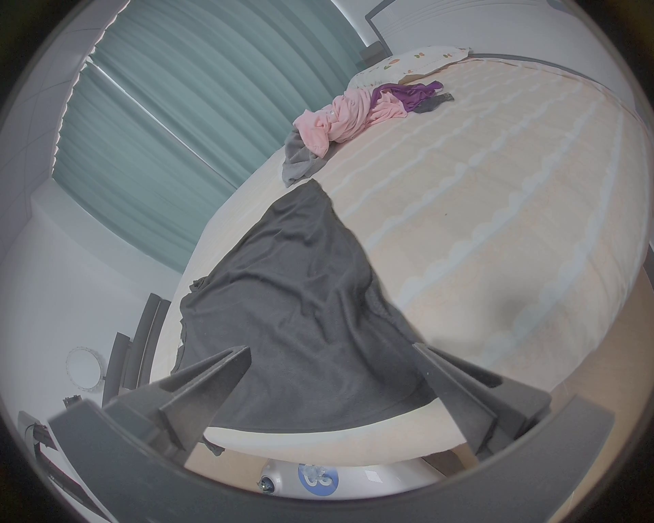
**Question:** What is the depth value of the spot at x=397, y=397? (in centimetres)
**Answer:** 10.3 centimetres

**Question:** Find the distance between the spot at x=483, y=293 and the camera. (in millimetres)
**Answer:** 105 millimetres

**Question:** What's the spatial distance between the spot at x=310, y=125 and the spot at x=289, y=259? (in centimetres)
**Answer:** 33.0 centimetres

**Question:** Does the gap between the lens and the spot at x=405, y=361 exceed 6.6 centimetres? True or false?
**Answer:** True

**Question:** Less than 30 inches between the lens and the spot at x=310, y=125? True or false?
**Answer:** True

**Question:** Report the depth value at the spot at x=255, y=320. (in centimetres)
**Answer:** 24.4 centimetres

